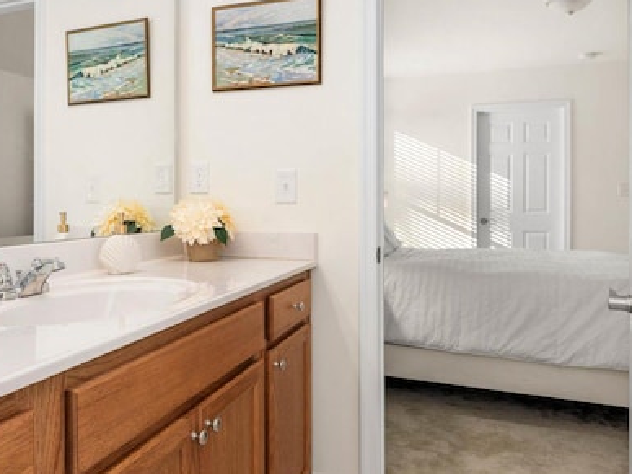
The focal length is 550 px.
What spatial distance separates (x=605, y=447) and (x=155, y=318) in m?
2.45

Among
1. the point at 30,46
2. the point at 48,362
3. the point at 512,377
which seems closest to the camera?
the point at 48,362

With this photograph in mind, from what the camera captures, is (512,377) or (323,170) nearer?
(323,170)

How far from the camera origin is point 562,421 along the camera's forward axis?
9.65 feet

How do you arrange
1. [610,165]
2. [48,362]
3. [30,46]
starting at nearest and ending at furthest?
[48,362]
[30,46]
[610,165]

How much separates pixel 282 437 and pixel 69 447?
983 mm

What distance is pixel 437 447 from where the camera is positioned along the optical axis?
8.31 feet

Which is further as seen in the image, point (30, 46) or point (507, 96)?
point (507, 96)

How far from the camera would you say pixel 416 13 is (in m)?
4.29

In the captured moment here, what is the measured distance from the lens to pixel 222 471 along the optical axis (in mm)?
1165

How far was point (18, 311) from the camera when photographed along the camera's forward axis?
106 centimetres

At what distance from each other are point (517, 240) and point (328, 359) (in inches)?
185

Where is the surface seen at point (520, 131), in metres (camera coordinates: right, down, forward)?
(2.11, -1.11, 6.14)

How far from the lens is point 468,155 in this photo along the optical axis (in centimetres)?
620

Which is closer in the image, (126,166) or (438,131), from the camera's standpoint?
(126,166)

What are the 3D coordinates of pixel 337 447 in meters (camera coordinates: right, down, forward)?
(0.07, 0.74, 1.96)

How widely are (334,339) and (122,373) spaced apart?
122 cm

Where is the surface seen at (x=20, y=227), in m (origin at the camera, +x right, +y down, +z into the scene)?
(-0.77, -0.03, 1.34)

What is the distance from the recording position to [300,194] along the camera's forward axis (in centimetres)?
198

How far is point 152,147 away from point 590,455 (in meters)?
2.26

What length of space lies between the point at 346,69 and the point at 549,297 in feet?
5.70

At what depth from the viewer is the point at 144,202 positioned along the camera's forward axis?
1.92 metres

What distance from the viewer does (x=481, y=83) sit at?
619 centimetres
